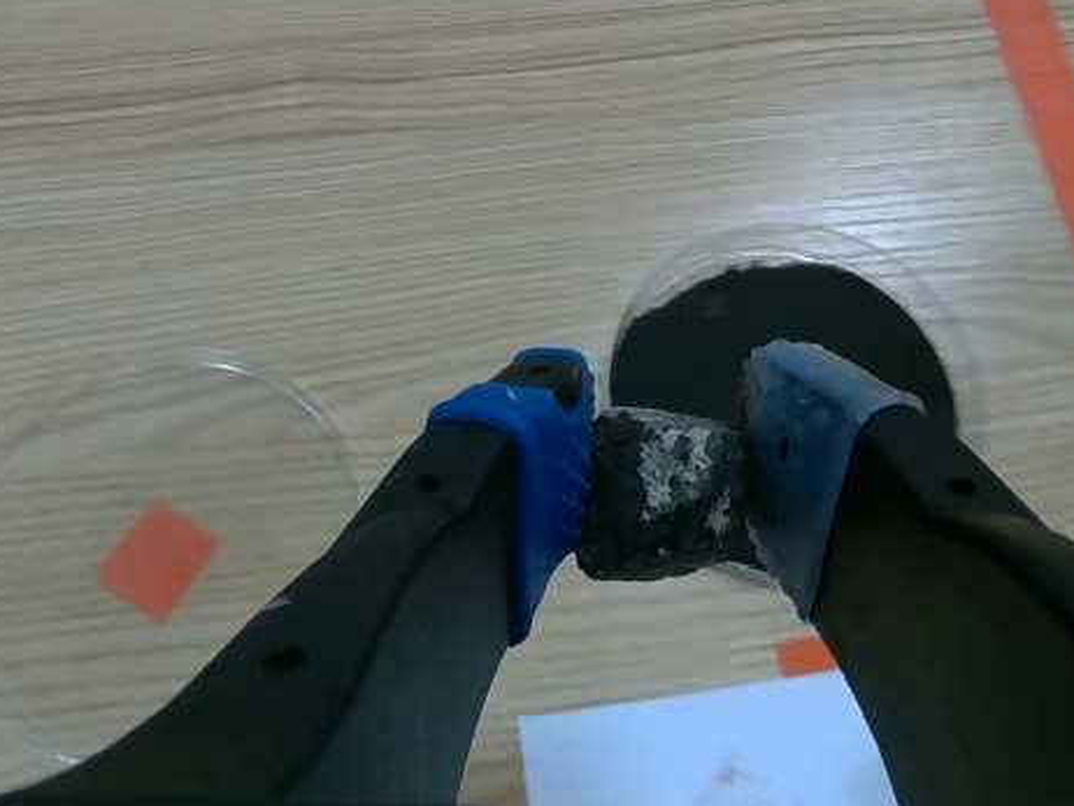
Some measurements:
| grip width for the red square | 2 cm |
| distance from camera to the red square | 20 cm |
